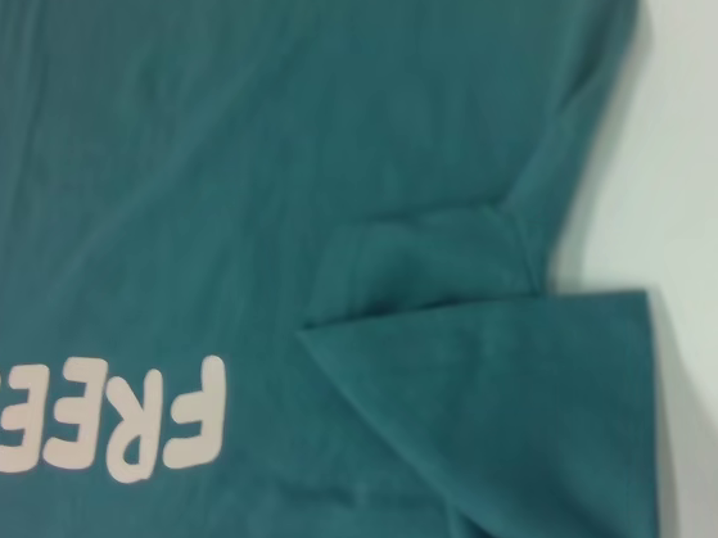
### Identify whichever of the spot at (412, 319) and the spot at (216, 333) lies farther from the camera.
the spot at (216, 333)

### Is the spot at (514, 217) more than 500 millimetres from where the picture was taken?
no

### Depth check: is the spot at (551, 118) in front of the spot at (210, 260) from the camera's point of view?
yes

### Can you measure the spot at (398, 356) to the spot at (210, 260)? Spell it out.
one hundred seventeen millimetres

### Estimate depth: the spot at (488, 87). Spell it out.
three hundred fourteen millimetres

